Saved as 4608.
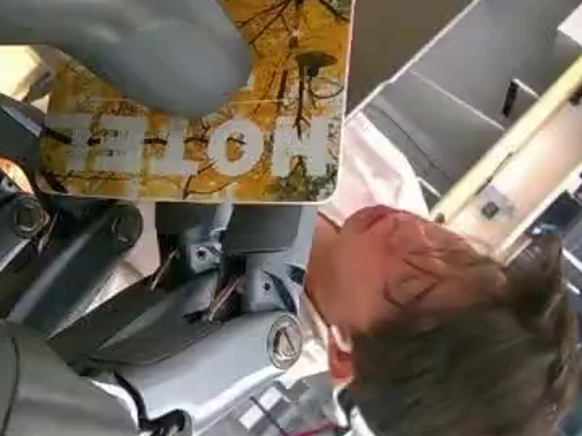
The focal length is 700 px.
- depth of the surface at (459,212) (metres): 2.94
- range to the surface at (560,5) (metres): 2.85
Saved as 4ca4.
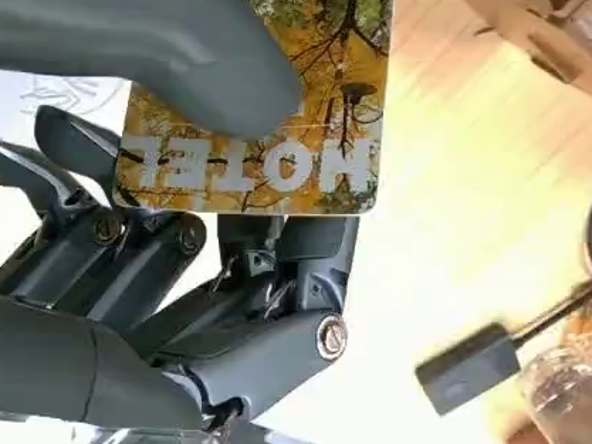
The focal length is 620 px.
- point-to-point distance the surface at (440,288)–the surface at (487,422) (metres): 0.18
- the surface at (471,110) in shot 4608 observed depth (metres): 2.81
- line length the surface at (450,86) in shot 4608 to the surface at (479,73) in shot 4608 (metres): 0.12
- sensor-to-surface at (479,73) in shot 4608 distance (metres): 2.87
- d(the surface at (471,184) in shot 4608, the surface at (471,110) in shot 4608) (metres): 0.30
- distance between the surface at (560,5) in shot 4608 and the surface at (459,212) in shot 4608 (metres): 0.92
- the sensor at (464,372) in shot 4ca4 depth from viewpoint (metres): 0.43
